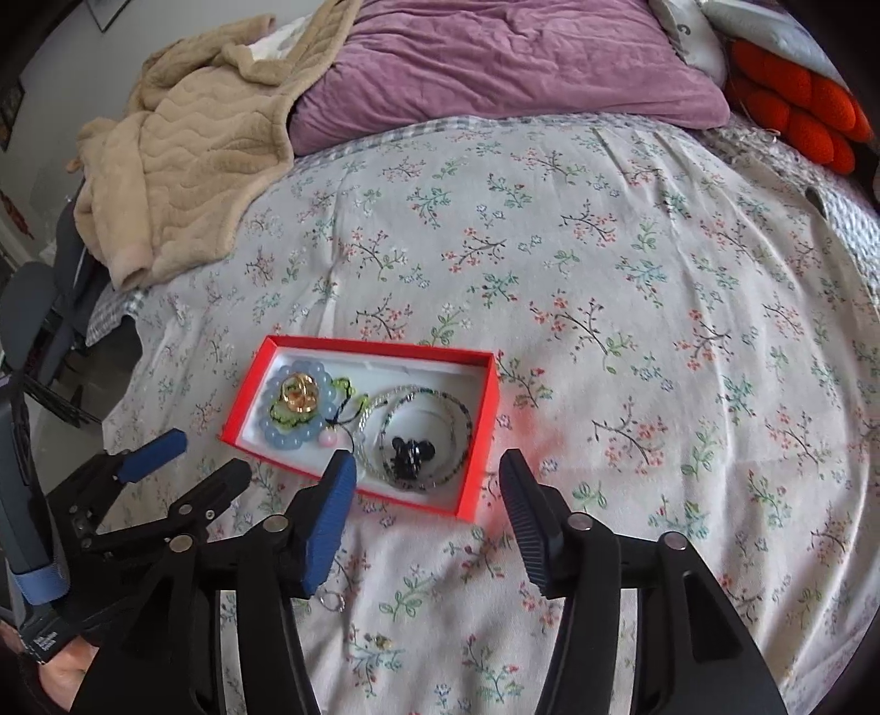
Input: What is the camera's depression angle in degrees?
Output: 56 deg
